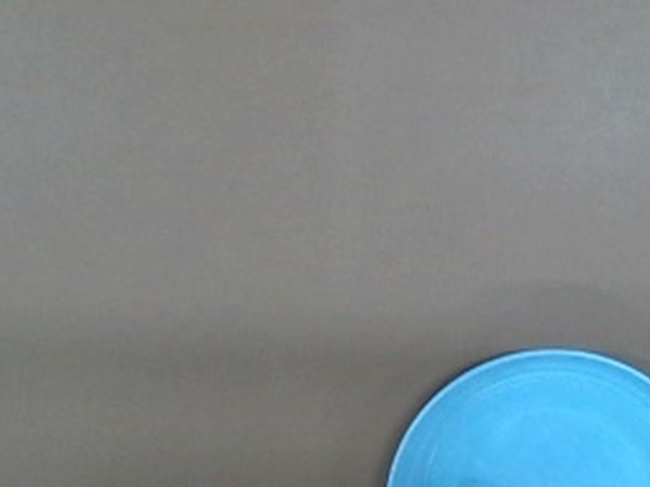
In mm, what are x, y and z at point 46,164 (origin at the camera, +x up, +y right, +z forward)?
(44, -159, 619)

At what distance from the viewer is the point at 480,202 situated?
568 mm

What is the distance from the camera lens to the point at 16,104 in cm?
62.1

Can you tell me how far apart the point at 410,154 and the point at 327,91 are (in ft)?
0.194

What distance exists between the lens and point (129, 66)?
1.988ft

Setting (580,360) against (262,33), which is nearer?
(580,360)

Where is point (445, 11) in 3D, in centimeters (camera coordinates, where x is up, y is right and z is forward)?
(13.1, 7.0, 56.7)

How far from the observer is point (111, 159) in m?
0.611

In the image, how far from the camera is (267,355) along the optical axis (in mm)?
598

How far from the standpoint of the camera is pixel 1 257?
24.71 inches

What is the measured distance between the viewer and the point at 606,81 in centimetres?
55.0

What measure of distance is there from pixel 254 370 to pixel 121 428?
0.091 meters

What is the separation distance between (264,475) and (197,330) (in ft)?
0.320

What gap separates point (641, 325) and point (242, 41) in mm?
283

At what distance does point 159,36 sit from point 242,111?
2.46 inches

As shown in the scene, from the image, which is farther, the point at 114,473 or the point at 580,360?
the point at 114,473

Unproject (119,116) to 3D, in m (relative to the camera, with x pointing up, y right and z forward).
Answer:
(0.071, -0.115, 0.609)

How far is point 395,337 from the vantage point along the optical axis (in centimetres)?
58.2

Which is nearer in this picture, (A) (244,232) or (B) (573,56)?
(B) (573,56)

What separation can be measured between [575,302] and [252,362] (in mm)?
198

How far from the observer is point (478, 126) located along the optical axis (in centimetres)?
56.7
